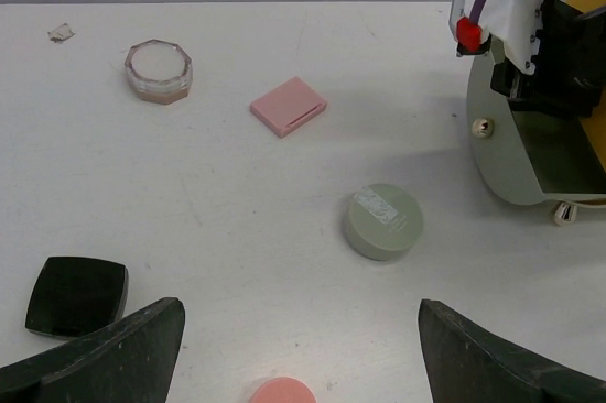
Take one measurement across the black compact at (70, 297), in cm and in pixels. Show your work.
True size ≈ 7.0 cm
Opposite edges: (33, 290), (124, 308)
Size in pixels = √((124 − 33)² + (308 − 290)²) = 93 px
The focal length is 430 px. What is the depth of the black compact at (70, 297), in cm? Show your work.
Depth = focal length × true size ÷ size in pixels = 430 × 7.0 ÷ 93 = 32.4 cm
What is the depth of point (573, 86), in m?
0.344
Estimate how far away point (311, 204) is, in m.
0.445
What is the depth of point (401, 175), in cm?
48.4
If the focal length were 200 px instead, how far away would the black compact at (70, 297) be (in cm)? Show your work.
Depth = focal length × true size ÷ size in pixels = 200 × 7.0 ÷ 93 = 15.1 cm
